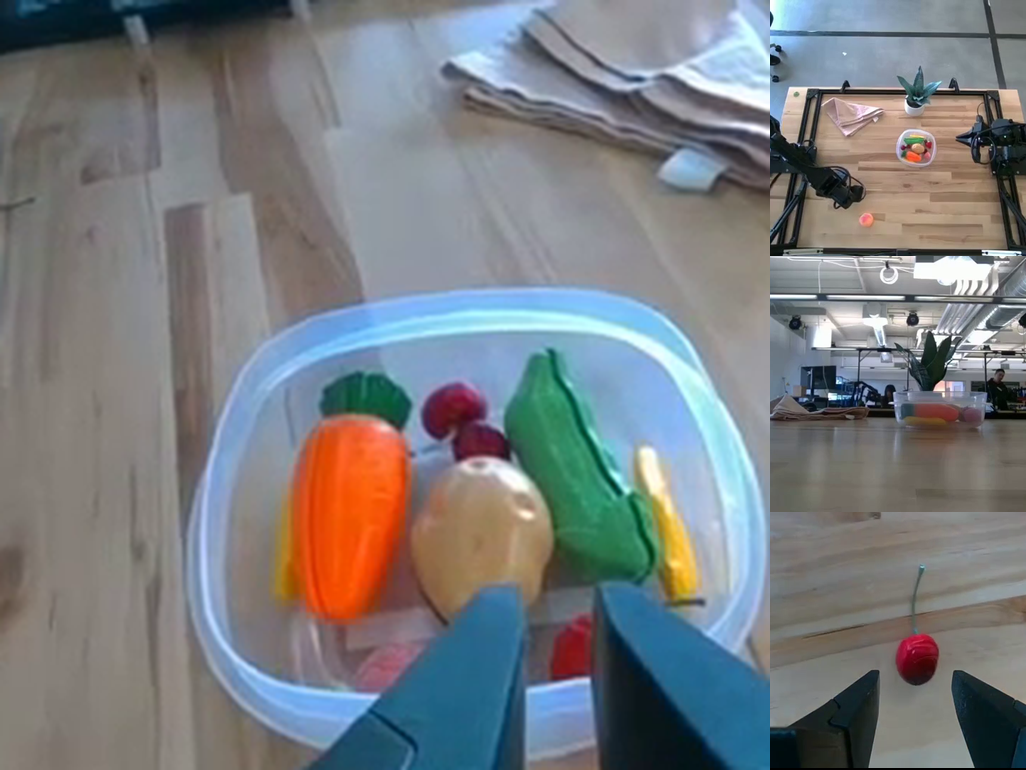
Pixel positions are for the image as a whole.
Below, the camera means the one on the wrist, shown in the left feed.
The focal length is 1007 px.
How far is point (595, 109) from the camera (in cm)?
56.7
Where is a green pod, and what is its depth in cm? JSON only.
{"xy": [570, 468], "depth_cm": 35.1}
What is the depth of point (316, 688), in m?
0.321
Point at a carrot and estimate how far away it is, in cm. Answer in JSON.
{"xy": [347, 502], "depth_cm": 34.8}
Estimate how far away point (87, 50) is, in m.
0.678
